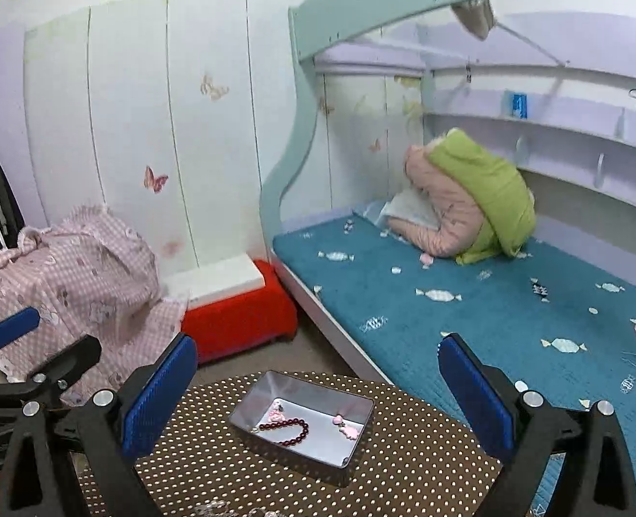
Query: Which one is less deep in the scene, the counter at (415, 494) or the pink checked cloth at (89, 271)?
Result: The counter
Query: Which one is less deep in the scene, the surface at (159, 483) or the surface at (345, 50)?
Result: The surface at (159, 483)
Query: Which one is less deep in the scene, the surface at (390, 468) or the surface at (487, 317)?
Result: The surface at (390, 468)
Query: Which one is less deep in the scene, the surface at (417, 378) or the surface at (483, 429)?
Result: The surface at (483, 429)
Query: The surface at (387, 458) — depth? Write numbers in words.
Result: Twenty-nine centimetres
